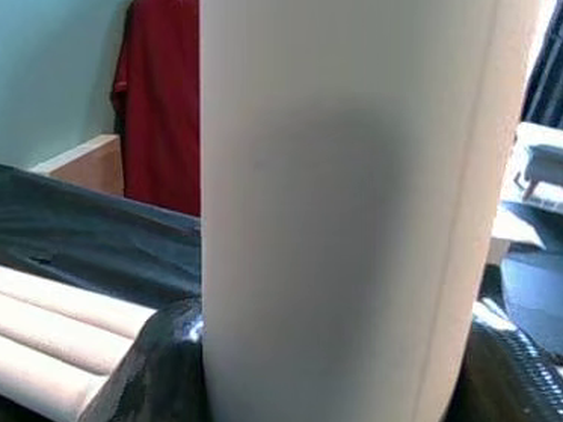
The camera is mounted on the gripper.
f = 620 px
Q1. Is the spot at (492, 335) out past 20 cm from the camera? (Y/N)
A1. N

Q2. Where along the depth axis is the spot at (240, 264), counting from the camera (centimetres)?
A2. Its depth is about 6.2 cm.

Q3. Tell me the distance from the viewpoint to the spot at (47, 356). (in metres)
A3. Looks like 0.386 m.

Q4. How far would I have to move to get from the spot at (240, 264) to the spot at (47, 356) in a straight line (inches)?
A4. They're about 14.5 in apart.

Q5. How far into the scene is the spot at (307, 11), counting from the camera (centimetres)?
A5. I'd say 5.5 cm.

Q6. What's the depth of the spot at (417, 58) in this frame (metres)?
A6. Close to 0.055 m.

